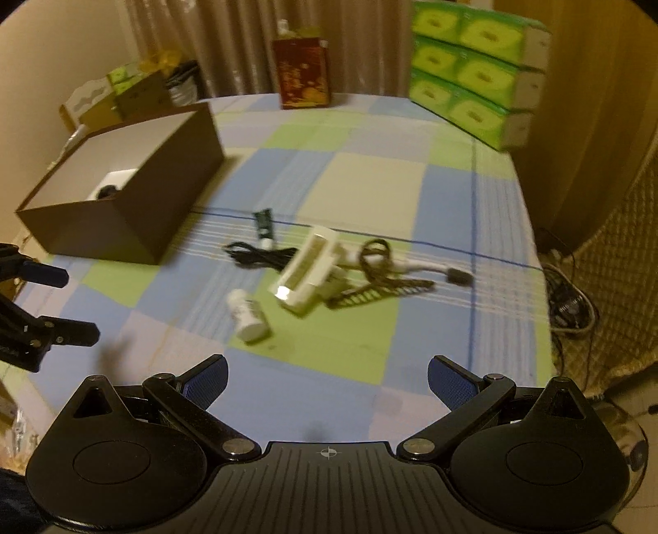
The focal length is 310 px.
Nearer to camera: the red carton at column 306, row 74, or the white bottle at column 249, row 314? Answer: the white bottle
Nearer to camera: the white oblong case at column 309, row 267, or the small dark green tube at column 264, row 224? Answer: the white oblong case
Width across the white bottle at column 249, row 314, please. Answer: It's about 2.8 cm across.
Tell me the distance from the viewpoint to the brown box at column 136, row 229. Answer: Looks like 30.9 cm.
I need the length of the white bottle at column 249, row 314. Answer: It's 5.6 cm long.
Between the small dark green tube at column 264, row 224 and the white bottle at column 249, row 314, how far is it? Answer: approx 14.1 cm
